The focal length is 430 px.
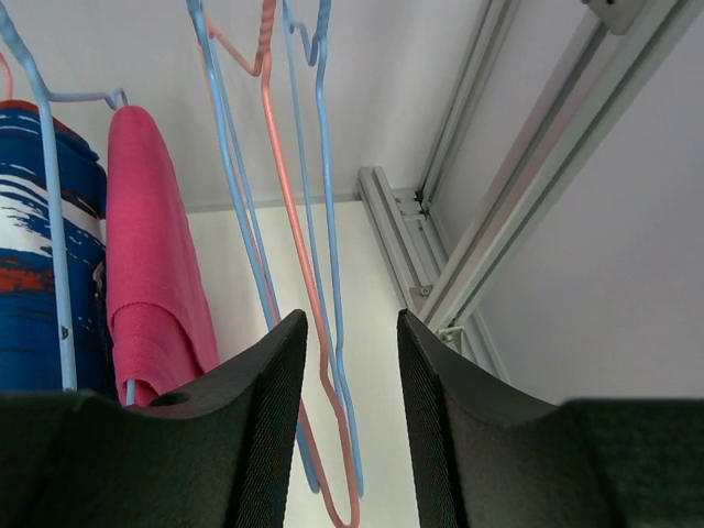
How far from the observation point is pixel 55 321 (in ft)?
0.81

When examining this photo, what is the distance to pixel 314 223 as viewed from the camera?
26.76 inches

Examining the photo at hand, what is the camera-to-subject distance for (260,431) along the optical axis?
0.08 metres

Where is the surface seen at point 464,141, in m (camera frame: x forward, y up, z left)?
(0.638, 0.187, -0.160)

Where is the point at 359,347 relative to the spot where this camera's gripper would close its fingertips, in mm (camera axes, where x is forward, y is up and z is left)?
(418, -89, -4)

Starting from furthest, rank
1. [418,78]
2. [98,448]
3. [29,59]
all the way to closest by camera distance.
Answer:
[418,78]
[29,59]
[98,448]

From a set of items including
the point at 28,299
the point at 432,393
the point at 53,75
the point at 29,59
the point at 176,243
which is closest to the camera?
the point at 432,393

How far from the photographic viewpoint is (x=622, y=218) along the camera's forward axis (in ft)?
1.26

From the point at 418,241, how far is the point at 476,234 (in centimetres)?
30.6

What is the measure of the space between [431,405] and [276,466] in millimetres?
38

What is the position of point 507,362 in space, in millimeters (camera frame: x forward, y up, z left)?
(579, -129, -204)

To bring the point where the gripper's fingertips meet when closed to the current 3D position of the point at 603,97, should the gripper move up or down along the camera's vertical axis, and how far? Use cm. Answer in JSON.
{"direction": "up", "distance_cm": 11.7}

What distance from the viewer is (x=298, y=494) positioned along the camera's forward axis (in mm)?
462

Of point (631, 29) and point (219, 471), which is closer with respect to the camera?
point (219, 471)

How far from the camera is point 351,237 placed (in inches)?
26.40

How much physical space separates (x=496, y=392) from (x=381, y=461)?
45.8cm

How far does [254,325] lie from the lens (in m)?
0.56

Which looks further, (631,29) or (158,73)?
(158,73)

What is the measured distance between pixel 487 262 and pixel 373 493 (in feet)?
0.93

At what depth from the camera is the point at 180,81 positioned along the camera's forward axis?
0.50 m

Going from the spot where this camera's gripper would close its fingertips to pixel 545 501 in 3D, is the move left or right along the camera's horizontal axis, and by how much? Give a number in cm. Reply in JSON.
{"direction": "right", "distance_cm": 2.0}

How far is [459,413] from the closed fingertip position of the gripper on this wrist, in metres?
0.08

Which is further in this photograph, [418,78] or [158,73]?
[418,78]

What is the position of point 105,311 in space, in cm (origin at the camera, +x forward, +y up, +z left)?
(30.2, -3.2, 17.8)

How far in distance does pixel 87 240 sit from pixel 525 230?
34.2 cm

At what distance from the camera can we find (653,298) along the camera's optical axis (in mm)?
363

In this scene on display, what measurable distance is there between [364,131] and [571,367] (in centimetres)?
41.9
